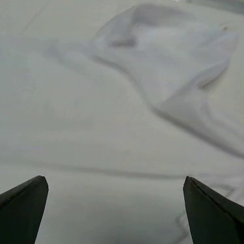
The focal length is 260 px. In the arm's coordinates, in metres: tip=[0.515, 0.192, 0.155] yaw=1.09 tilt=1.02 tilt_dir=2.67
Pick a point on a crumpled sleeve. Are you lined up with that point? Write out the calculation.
Crumpled sleeve: at (178, 60)
Where the gripper would land if lowered straight down: (123, 186)
Gap right in the picture ≈ 0.063 m
Gap up in the picture ≈ 0.147 m
Picture right, in the arm's axes = (cos(yaw), sin(yaw)) = (cos(1.09), sin(1.09)) = (0.462, 0.887)
Picture up, in the arm's axes = (-sin(yaw), cos(yaw)) = (-0.887, 0.462)
Move = gap right × picture right + gap up × picture up = 0.063 × (0.462, 0.887) + 0.147 × (-0.887, 0.462) = (-0.101, 0.124) m
New position = tip + move = (0.515, 0.192) + (-0.101, 0.124) = (0.414, 0.316) m
Distance to move = √((-0.101)² + 0.124²) = 0.160 m
Lined up (within 0.02 m)? 0.160 ≥ 0.02, so no
